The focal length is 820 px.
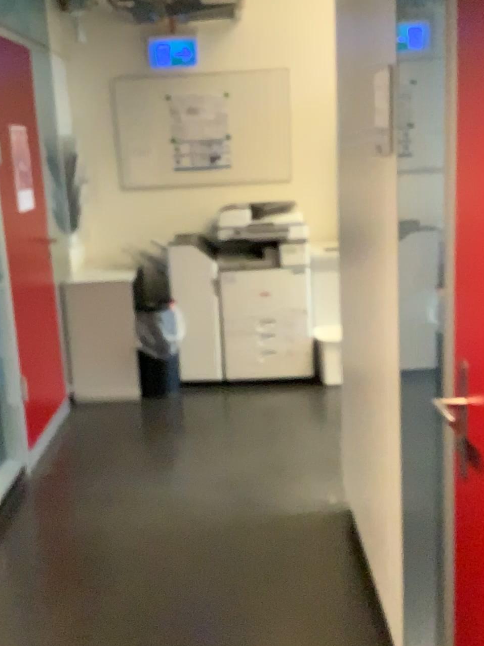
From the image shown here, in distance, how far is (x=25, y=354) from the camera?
403 centimetres

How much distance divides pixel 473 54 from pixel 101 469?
10.3 feet

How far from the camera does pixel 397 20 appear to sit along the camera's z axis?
203cm

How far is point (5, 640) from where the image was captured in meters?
2.63

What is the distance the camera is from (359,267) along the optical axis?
2.73 metres

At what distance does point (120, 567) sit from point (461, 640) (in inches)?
71.1

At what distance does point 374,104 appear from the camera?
2.43m

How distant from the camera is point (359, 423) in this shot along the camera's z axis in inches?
112

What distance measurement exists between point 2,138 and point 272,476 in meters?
2.05

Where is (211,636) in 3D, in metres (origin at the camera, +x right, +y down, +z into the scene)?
(-0.10, 1.00, 2.61)

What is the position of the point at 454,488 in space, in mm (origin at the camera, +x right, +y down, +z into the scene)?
(394, 306, 1531)

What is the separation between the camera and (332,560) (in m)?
3.06

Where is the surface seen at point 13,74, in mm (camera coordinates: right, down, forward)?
(-1130, -1232, 4012)

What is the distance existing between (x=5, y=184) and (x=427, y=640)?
9.08 feet

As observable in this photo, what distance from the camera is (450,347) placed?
5.09 feet

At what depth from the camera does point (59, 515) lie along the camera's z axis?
139 inches
